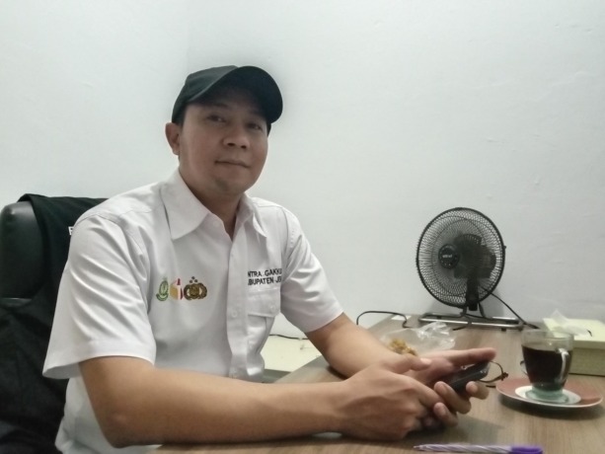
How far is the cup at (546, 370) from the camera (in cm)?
67.5
